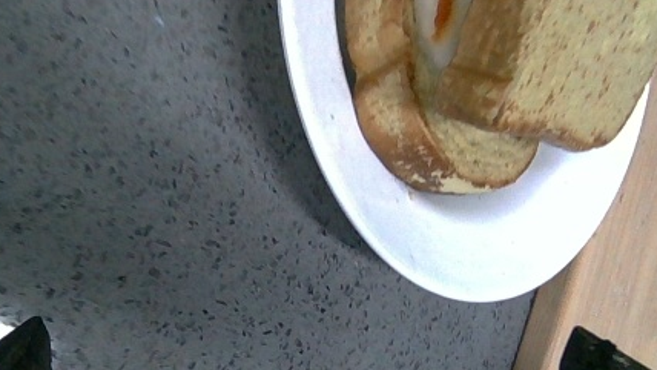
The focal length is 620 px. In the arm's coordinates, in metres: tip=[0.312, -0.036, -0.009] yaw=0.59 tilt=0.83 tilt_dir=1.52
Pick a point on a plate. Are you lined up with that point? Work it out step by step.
Plate: pixel (495, 246)
Going straight down, the gripper lands at: (124, 325)
Offset right in the image ~ 0.132 m
Offset up in the image ~ 0.028 m
Image right, in the arm's axes = (cos(yaw), sin(yaw)) = (cos(0.59), sin(0.59)) = (0.831, 0.556)
Image up, in the arm's axes = (-sin(yaw), cos(yaw)) = (-0.556, 0.831)
Move = offset right * image right + offset up * image up = 0.132 * (0.831, 0.556) + 0.028 * (-0.556, 0.831) = (0.094, 0.097) m
Target = tip + move = (0.312, -0.036) + (0.094, 0.097) = (0.406, 0.061) m
Length of the move = sqrt(0.094**2 + 0.097**2) = 0.135 m
Lined up (within 0.02 m)? 0.135 >= 0.02, so no
